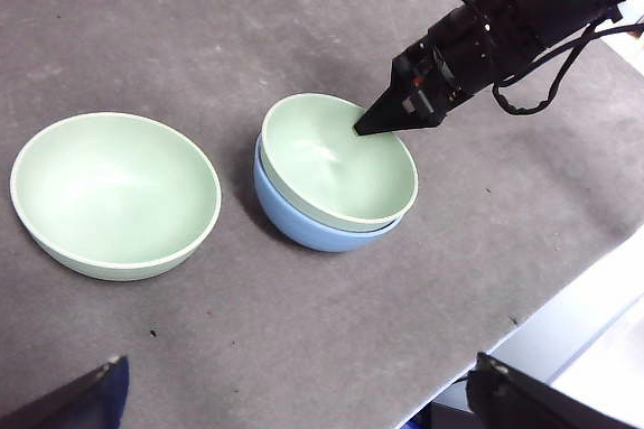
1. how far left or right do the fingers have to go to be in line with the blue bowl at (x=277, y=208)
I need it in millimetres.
Probably 19 mm to the left.
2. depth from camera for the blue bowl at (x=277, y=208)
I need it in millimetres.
Maybe 397 mm.
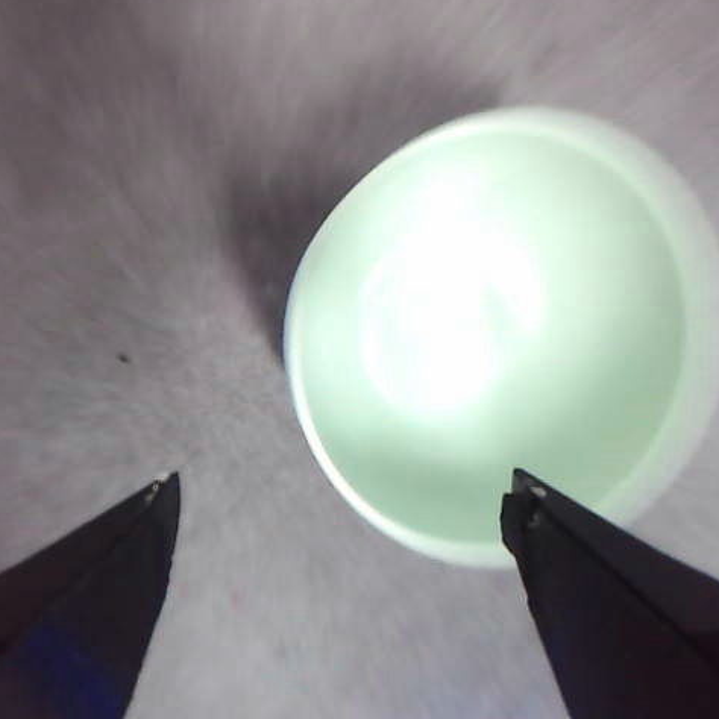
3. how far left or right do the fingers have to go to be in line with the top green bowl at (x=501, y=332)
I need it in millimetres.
Probably 67 mm to the right.
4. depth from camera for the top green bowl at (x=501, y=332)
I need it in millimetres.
Maybe 293 mm.
